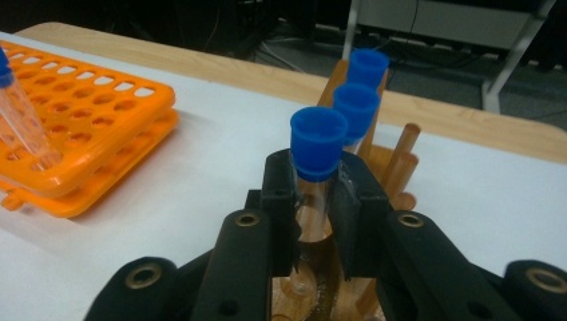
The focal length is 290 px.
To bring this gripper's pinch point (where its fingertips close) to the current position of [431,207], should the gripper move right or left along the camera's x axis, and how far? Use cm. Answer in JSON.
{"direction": "right", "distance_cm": 10.5}

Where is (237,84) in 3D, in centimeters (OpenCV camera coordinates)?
(-5.9, -9.8, 37.8)

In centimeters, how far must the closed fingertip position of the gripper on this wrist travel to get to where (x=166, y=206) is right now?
14.5

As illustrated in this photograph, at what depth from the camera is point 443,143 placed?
273 mm

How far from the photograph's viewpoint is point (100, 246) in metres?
0.194

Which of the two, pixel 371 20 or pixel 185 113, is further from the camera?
pixel 371 20

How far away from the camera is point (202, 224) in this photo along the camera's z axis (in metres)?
0.208

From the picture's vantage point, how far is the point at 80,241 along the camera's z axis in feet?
0.645

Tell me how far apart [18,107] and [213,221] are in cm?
12.9

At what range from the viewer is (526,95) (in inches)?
58.66

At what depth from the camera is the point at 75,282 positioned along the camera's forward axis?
0.177 m

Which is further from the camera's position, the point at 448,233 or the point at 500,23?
the point at 500,23

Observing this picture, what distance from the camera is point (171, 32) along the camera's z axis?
142.4 centimetres

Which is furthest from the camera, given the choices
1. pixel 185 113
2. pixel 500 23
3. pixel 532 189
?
pixel 500 23

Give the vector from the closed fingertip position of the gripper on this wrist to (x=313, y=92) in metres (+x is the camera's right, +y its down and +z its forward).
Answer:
(0.030, -0.091, 0.255)

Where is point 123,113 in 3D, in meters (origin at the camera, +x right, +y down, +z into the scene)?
(-0.120, -0.035, 0.219)

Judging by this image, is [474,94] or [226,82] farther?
[474,94]

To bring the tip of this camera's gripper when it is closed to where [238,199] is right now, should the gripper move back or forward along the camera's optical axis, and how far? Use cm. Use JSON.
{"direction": "forward", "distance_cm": 11.1}

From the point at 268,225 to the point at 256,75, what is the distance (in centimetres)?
35.4

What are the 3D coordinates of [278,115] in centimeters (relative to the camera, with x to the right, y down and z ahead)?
(-0.4, -4.6, 30.0)

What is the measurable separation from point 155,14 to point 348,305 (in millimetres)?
1575

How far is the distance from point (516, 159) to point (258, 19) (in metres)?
1.777

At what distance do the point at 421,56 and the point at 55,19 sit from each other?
1.862 metres

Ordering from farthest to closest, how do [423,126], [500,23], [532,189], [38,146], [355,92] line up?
1. [500,23]
2. [423,126]
3. [532,189]
4. [38,146]
5. [355,92]

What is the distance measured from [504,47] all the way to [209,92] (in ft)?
5.160

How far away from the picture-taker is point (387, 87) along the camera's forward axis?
1524 millimetres

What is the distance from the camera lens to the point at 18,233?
7.87 inches
